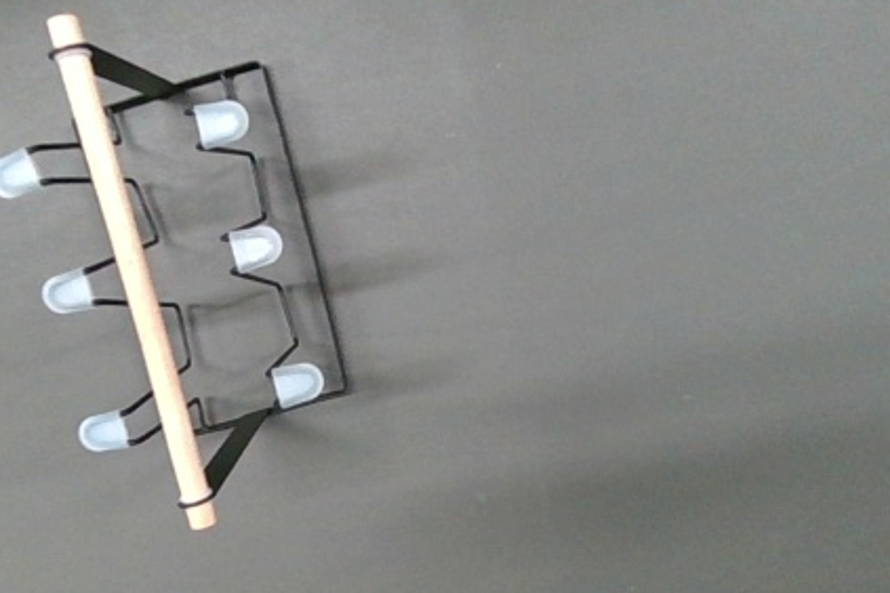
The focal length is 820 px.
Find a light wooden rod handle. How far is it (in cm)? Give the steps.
Location: (64, 28)
Edges: (61, 14), (203, 527)
Size in the image = sqrt((203 - 61)^2 + (527 - 14)^2) = 532 px
Actual size ≈ 25.0 cm
Distance = focal length * actual size / size in the image = 820 * 25.0 / 532 = 38.5 cm
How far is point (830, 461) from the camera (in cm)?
57.0
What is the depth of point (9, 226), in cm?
56.5
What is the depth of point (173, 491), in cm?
59.9
